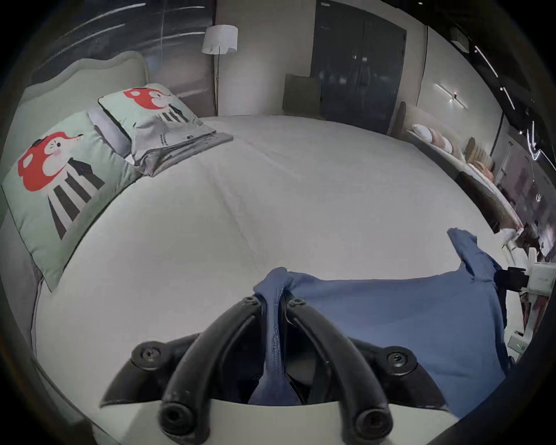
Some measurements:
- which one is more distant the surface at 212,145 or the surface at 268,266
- the surface at 212,145
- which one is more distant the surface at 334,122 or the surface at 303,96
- the surface at 303,96
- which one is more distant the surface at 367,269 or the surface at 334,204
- the surface at 334,204
